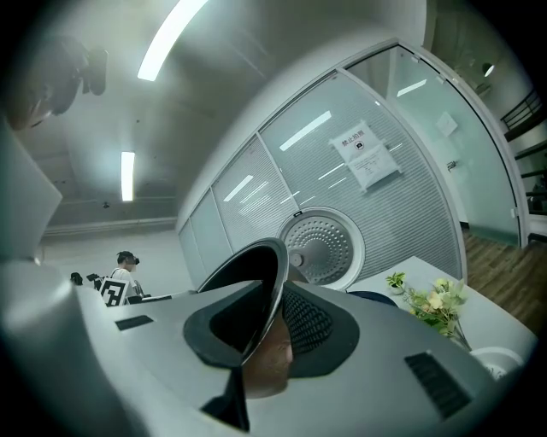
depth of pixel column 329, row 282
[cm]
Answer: 34.1 centimeters
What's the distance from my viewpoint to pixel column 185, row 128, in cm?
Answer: 182.2 centimeters
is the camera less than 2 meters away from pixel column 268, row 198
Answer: Yes
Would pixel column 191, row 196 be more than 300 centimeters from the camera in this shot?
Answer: No
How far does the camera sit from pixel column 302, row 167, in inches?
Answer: 42.3 inches
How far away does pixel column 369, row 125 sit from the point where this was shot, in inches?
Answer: 28.5 inches
